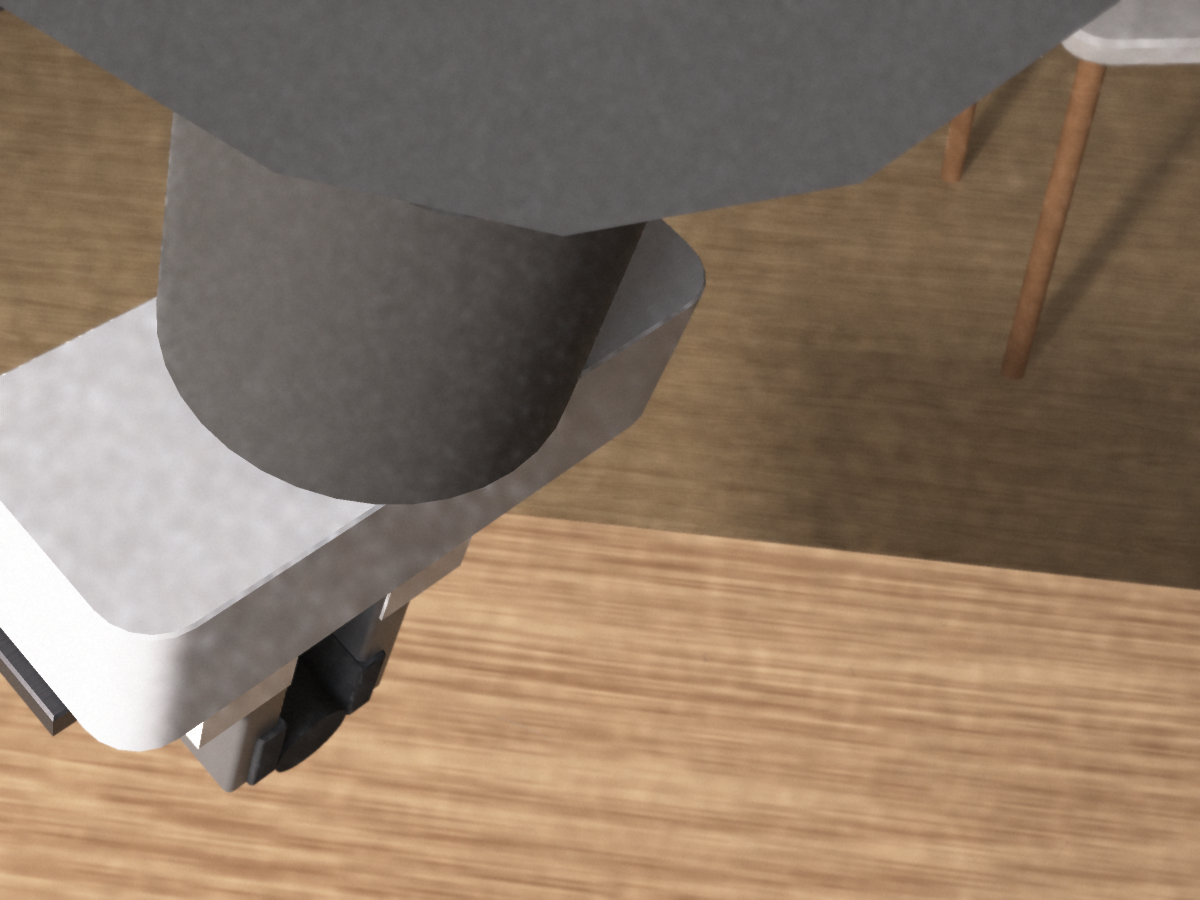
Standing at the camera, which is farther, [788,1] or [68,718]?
[68,718]

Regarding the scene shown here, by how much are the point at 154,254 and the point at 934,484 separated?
3.314 ft

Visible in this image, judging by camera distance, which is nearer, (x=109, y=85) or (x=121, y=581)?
(x=121, y=581)

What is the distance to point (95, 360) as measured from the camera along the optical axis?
0.740ft

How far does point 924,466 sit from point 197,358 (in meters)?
1.685

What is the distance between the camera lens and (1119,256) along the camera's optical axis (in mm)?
2101

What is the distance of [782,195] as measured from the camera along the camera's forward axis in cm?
11.6

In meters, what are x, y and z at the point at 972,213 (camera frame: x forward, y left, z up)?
(2.159, -0.487, 0.309)

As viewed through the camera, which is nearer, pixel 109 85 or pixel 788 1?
pixel 788 1

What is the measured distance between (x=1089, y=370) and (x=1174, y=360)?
10.7 cm

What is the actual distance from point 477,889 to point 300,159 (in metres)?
0.545

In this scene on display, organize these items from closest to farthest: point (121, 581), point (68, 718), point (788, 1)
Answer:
point (788, 1) → point (121, 581) → point (68, 718)

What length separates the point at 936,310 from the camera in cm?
202.7

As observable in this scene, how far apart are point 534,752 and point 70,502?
0.485 metres

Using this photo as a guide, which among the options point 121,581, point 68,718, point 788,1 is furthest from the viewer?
point 68,718

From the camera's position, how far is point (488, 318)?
19.2cm

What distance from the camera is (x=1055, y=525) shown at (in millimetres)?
1786

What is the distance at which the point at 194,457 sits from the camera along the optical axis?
0.726 feet

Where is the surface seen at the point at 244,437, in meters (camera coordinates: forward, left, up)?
(0.216, 0.047, 0.002)

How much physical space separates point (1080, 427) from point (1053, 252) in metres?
0.215

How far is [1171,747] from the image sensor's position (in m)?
0.685

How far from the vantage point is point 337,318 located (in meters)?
0.191

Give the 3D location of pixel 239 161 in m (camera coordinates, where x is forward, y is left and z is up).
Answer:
(0.181, 0.039, 0.032)
